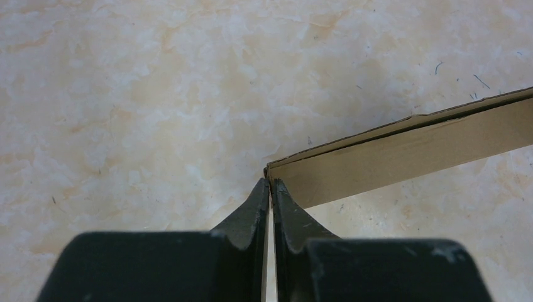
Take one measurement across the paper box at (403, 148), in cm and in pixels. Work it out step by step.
Physical size ≈ 3.8 cm
Opposite edges: (396, 122), (412, 177)
Size in the image = √((412 - 396)² + (177 - 122)²) = 57 px
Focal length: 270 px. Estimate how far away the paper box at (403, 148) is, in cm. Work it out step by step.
Depth = focal length × physical size / size in the image = 270 × 3.8 / 57 = 18.0 cm
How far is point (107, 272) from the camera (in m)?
0.031
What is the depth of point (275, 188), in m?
0.128
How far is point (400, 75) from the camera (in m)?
0.330
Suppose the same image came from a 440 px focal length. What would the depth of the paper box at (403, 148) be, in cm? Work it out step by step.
Depth = focal length × physical size / size in the image = 440 × 3.8 / 57 = 29.3 cm
